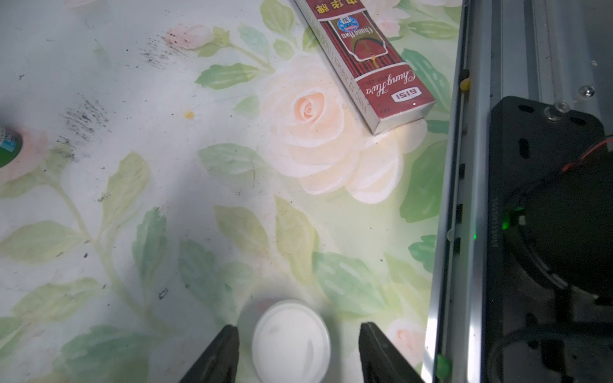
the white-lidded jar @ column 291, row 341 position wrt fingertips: 0.1 in to the left / 0.0 in down / 0.2 in back
